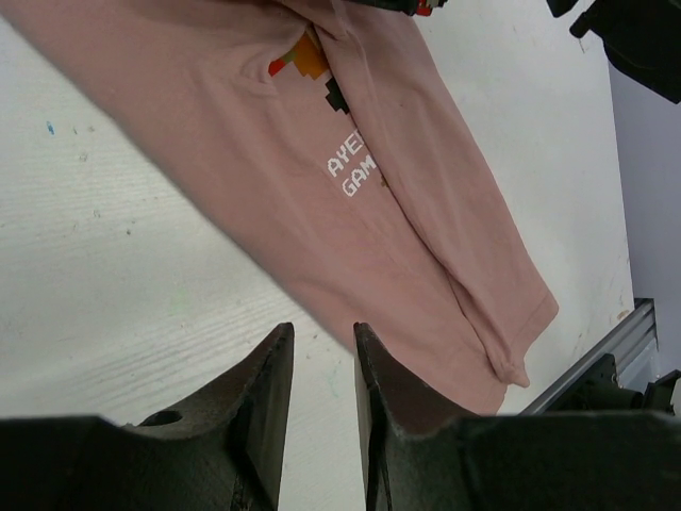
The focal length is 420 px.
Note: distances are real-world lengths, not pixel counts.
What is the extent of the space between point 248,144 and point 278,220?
5.5 centimetres

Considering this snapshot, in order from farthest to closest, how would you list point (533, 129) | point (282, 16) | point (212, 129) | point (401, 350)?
point (533, 129) > point (401, 350) > point (282, 16) > point (212, 129)

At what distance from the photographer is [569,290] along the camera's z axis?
1.821ft

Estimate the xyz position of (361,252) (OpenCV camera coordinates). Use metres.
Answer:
(0.011, -0.005, 0.333)

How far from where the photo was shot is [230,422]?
0.222 feet

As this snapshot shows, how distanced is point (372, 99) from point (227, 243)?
17.0cm

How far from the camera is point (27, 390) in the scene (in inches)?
8.15

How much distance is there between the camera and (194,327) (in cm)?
25.7

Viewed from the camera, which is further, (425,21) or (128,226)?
(425,21)

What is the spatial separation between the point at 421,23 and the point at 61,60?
0.987ft

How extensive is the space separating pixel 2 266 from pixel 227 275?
11.4 cm

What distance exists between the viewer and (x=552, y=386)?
526mm

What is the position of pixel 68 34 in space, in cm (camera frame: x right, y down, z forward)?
(-14.8, -11.9, 21.7)

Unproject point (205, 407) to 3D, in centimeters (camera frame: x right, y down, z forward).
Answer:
(-2.7, 2.8, 7.7)

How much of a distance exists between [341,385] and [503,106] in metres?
0.35

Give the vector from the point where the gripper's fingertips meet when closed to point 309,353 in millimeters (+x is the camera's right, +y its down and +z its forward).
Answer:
(-20, 46, 158)

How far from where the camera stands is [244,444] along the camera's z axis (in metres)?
0.07

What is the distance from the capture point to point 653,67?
0.765ft

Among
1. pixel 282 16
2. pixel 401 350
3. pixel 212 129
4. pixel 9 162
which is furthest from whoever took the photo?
pixel 401 350

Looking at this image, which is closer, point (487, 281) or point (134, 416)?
point (134, 416)

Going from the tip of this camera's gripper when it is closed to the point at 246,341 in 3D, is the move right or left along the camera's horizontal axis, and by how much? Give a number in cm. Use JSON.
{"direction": "left", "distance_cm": 5.9}

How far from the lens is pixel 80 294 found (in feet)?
0.72

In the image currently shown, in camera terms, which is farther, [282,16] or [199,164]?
[282,16]

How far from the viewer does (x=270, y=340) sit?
12.3 centimetres

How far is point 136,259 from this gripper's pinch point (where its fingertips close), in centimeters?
14.6

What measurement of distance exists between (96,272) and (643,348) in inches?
32.06

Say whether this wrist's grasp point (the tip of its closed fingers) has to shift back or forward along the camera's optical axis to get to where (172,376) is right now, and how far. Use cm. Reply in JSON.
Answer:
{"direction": "forward", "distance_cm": 10.0}
